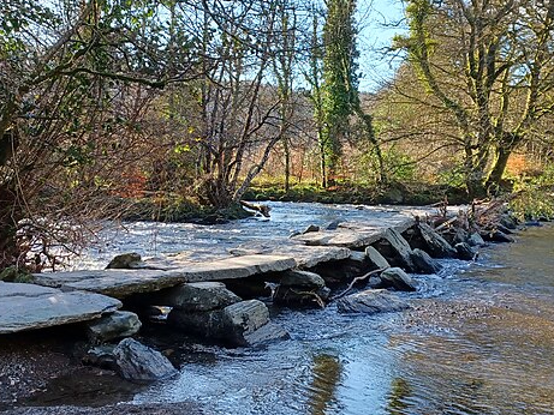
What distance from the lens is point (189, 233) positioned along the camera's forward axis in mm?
12589

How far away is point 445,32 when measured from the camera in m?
18.2

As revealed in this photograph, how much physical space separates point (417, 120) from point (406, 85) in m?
1.20

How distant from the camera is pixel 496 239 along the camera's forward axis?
13.3 meters

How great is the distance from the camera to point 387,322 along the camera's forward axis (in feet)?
20.9

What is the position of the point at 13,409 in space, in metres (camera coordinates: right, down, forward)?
(-1.55, 1.19, 3.82)

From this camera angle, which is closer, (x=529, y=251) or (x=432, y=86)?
(x=529, y=251)

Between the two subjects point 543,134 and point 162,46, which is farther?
point 543,134

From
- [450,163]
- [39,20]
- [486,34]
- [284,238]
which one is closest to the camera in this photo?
[39,20]

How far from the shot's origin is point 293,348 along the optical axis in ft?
17.6

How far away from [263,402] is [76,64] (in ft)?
11.6

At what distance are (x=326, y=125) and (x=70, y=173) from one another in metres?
16.4

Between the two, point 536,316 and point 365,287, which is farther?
point 365,287

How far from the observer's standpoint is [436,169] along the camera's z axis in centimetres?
2051

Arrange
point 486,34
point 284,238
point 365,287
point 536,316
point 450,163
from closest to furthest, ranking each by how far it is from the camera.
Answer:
point 536,316, point 365,287, point 284,238, point 486,34, point 450,163

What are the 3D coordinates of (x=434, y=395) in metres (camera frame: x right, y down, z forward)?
(1.10, 1.30, 4.30)

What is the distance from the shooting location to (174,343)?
5.35m

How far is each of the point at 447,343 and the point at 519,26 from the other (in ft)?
45.7

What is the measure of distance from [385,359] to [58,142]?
3.89m

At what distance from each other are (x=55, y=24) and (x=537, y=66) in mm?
14581

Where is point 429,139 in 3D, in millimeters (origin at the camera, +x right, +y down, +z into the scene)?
(4787, -2132, 18911)

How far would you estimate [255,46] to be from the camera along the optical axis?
538cm

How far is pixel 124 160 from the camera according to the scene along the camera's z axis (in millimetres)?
7528
